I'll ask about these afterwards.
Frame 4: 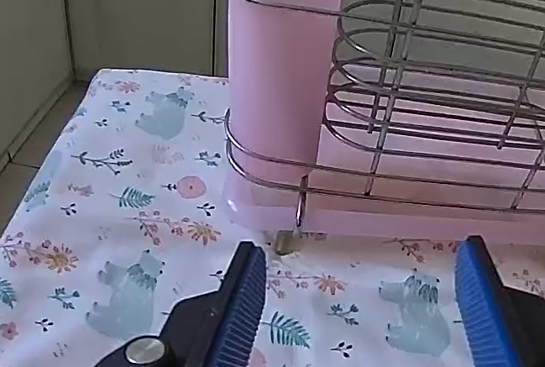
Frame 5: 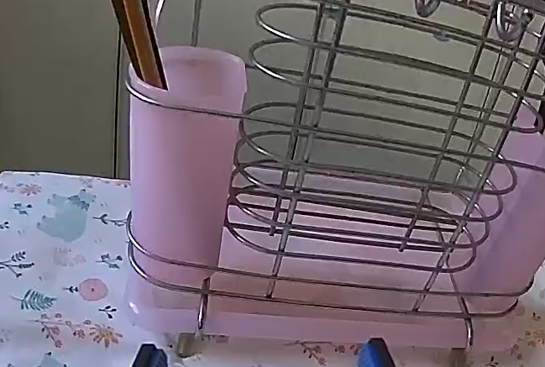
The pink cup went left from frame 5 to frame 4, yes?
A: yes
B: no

B

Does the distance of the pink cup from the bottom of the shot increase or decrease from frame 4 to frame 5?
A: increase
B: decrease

B

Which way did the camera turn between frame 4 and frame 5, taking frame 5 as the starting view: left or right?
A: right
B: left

B

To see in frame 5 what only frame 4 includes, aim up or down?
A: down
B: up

A

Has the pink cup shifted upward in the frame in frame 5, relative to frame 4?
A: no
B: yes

A

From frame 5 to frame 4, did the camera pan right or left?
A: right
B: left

B

